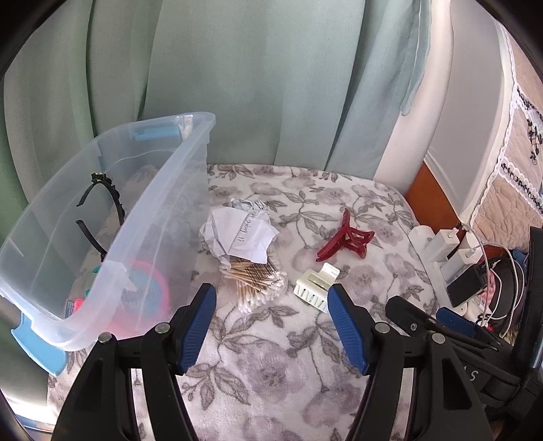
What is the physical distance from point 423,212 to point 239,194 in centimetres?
38.5

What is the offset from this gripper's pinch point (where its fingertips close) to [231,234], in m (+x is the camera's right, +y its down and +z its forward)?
(-0.042, -0.034, 0.093)

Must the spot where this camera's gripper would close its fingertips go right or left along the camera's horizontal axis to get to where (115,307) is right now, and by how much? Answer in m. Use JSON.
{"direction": "left", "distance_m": 0.073}

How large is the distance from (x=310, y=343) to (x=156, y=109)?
0.454 meters

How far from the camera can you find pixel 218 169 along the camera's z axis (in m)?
0.425

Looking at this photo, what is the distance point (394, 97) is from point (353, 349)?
420 mm

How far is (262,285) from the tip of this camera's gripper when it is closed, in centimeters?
10.8

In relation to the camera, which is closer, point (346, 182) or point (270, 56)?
point (270, 56)

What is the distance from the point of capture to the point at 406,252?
307 millimetres

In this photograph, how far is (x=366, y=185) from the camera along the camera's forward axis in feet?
1.425

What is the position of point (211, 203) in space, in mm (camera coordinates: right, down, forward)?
(-105, -53, 358)

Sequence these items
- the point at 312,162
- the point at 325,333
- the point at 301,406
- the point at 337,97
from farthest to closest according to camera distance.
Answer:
1. the point at 312,162
2. the point at 337,97
3. the point at 325,333
4. the point at 301,406

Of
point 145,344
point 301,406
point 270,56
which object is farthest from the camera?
point 270,56

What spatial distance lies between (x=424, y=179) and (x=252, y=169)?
37.8 centimetres

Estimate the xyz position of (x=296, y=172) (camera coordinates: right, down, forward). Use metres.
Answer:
(0.054, -0.128, 0.426)

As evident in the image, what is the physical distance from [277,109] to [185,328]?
371mm

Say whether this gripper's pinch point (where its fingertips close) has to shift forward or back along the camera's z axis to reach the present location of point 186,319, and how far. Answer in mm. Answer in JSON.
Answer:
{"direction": "back", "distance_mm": 49}

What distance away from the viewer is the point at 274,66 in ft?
0.851

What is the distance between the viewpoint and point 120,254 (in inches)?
3.38

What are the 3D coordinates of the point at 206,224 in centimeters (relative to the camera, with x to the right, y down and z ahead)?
(-7.3, -1.0, 23.1)

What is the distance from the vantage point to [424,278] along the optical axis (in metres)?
0.270

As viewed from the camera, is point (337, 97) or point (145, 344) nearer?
point (145, 344)

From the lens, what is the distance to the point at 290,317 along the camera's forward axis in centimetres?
23.0

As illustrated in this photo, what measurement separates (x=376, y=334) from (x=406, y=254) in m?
0.303

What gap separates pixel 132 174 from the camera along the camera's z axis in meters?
0.304

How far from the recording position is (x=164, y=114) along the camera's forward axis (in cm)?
31.3

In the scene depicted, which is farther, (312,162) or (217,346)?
(312,162)
